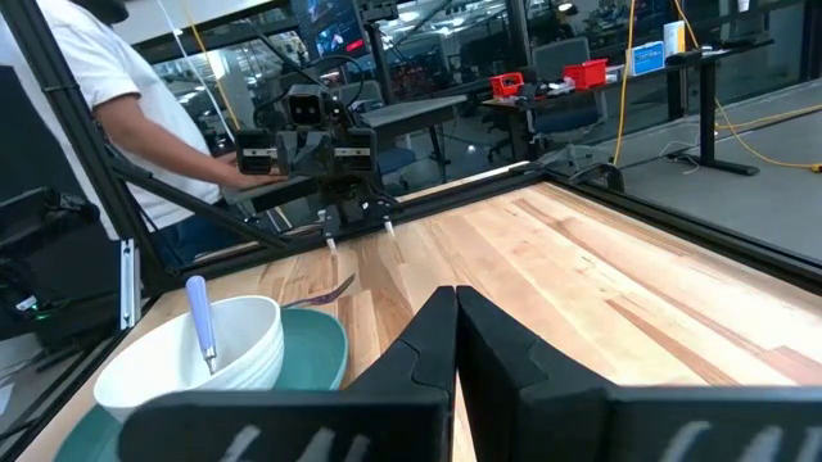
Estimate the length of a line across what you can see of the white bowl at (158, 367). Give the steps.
Physical size ≈ 14.7 cm
Opposite edges: (98, 377), (282, 336)
Size in pixels = sqrt((282 - 98)^2 + (377 - 336)^2) = 189 px
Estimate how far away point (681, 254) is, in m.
0.447
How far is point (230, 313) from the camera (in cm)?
42.0
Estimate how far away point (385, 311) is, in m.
0.491
